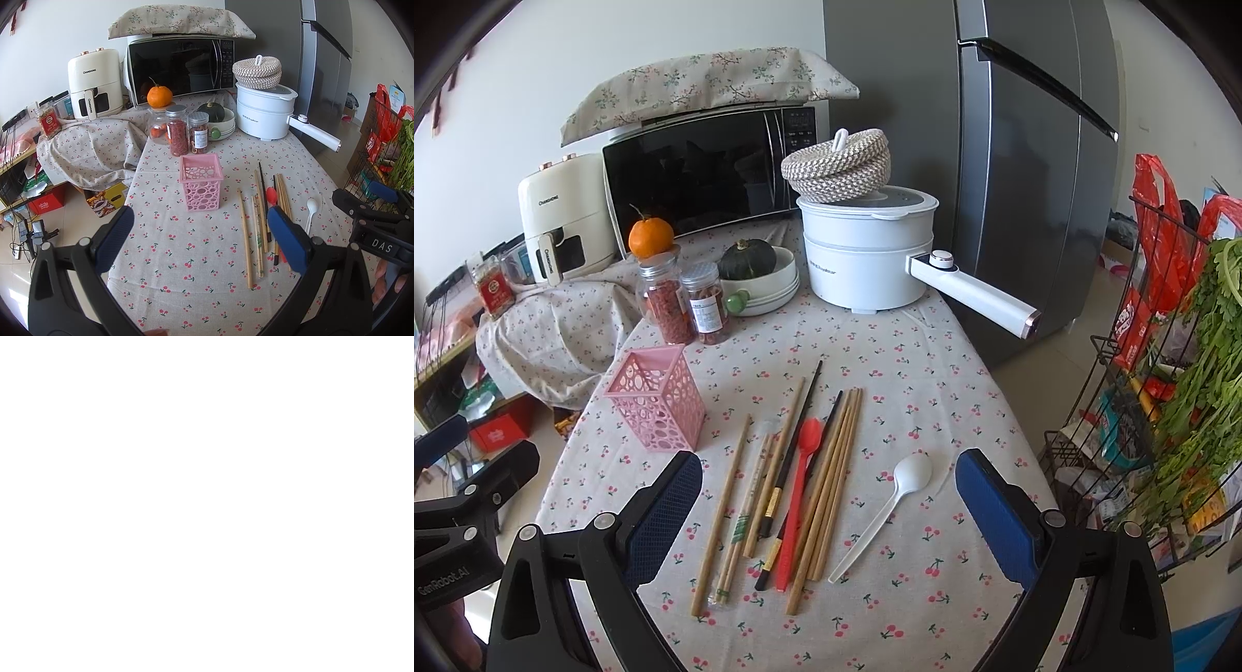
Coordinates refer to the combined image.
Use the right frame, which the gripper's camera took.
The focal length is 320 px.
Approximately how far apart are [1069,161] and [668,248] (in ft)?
3.050

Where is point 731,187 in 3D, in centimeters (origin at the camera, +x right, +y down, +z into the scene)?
(-20.6, -36.6, 56.6)

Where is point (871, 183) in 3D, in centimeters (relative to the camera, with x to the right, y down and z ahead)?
(5.8, -25.9, 40.2)

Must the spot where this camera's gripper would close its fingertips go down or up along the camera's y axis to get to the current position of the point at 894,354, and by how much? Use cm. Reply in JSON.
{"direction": "up", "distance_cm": 4.9}

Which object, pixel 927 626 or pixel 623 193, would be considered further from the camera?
pixel 623 193

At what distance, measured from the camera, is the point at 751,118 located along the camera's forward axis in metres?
0.484

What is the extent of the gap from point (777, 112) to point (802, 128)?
0.210 feet

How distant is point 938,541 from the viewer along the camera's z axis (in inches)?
9.40

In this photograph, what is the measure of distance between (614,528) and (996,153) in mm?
639

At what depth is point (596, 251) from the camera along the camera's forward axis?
0.550 metres

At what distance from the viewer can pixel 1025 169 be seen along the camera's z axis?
0.458 metres

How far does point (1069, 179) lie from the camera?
0.537 meters

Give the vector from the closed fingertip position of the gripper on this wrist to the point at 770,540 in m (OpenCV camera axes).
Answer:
(-0.055, 0.122, 0.122)

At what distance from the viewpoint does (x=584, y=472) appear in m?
0.294

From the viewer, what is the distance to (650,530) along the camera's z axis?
7.0 cm

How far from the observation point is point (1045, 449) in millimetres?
425

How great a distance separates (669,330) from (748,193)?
0.347 meters

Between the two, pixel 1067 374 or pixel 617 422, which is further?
pixel 1067 374

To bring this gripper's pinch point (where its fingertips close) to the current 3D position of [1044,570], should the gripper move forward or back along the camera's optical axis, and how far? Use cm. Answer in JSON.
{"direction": "back", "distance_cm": 8.2}

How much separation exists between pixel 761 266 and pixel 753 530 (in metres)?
0.404

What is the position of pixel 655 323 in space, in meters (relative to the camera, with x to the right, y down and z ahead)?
(-0.332, -0.077, 0.536)

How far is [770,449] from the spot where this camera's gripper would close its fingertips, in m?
0.220

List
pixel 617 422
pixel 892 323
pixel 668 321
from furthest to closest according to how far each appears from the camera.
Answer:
pixel 892 323
pixel 668 321
pixel 617 422

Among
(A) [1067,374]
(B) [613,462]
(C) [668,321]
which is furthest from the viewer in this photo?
(A) [1067,374]

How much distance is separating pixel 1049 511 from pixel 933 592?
200 mm

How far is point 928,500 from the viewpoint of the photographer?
275 millimetres
